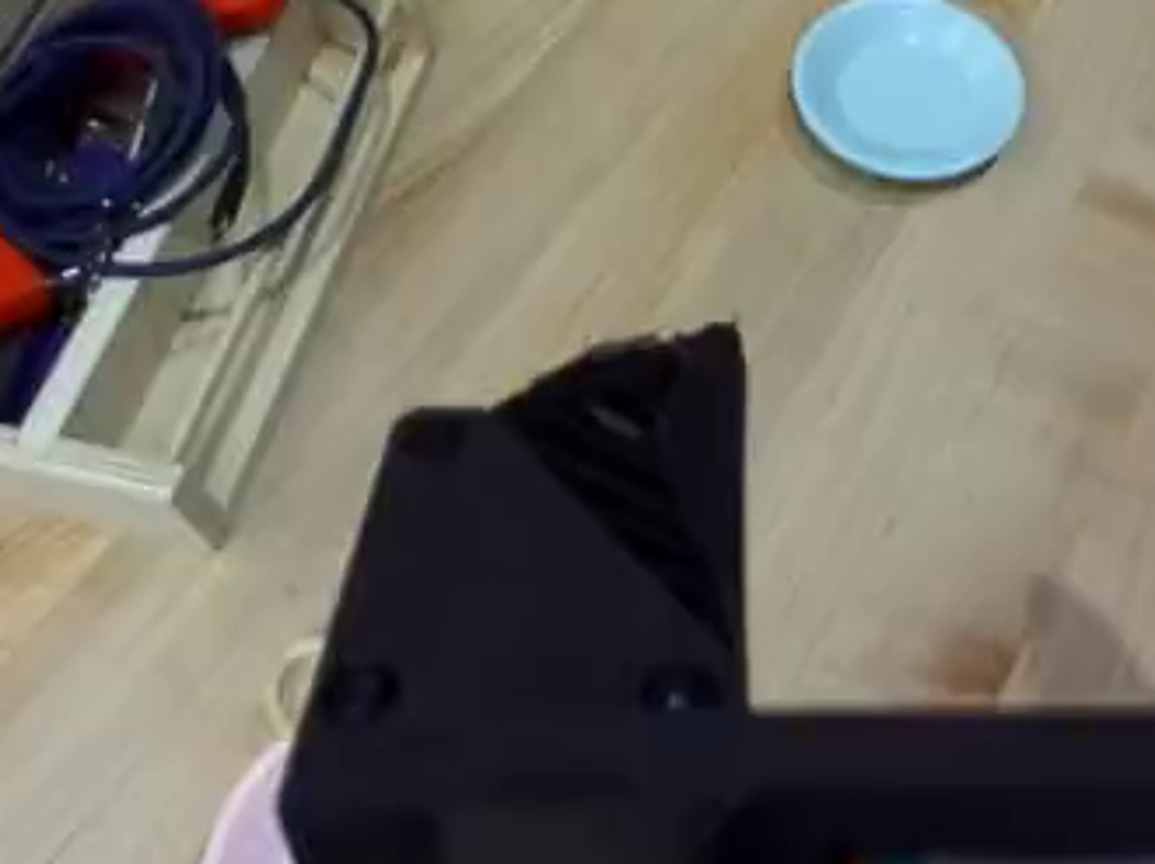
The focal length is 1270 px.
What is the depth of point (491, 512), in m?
0.126
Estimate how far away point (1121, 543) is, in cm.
36.6
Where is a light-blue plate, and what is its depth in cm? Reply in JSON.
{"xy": [904, 64], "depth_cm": 44.8}
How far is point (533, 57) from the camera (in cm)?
44.3
